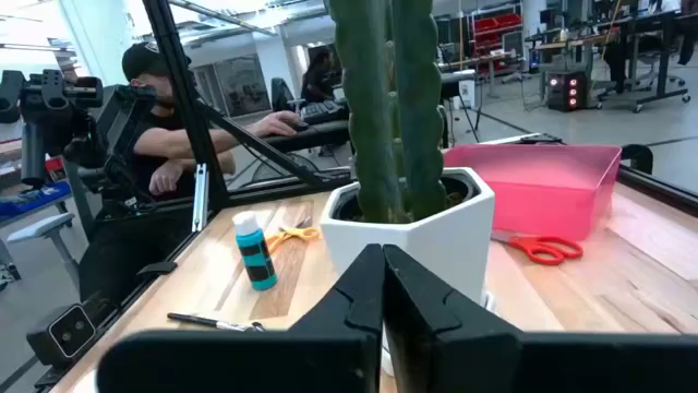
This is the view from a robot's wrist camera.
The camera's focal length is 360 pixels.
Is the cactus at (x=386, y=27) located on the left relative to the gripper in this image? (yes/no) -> no
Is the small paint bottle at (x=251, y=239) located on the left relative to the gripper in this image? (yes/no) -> yes
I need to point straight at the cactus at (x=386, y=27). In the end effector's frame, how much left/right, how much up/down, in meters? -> 0.014 meters right, then 0.078 meters up
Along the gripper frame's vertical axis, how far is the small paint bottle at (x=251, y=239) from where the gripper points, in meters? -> 0.145 meters down
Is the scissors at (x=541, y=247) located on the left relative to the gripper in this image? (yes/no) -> no
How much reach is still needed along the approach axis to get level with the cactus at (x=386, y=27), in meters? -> 0.155 meters
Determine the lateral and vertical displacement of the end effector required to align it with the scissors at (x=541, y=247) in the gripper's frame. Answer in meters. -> 0.216 meters right, then 0.144 meters down
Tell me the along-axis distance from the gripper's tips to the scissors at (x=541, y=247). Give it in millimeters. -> 273 millimeters
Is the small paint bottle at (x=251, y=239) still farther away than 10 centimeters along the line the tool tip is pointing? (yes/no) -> yes
